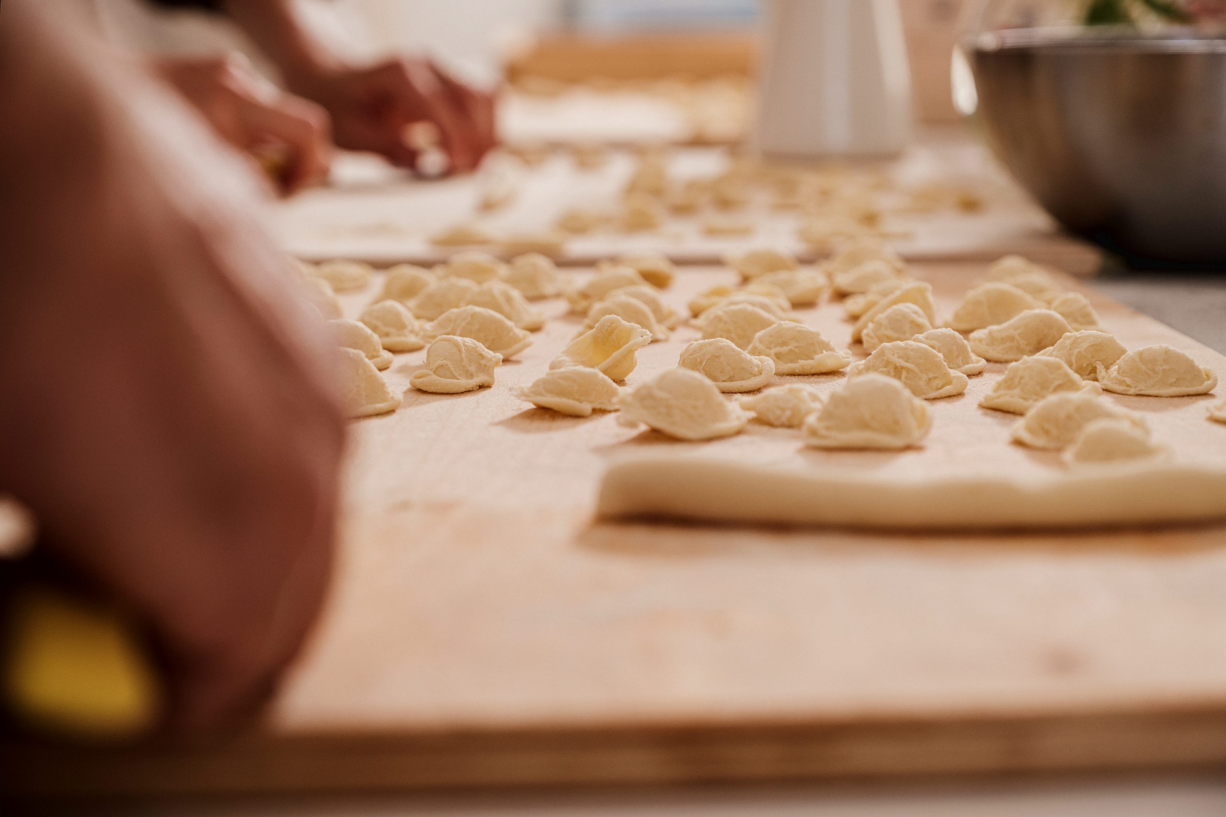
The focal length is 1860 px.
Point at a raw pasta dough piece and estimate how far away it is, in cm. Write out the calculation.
Pixel: (682, 407)
Edge pixels: (619, 398), (752, 415)
Size in the image = sqrt((752 - 619)^2 + (415 - 398)^2) = 134 px
True size: about 2.5 cm
Depth = focal length * true size / size in the image = 1860 * 2.5 / 134 = 34.7 cm
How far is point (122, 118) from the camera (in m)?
0.271
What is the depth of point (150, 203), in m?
0.272
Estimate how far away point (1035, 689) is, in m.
0.284
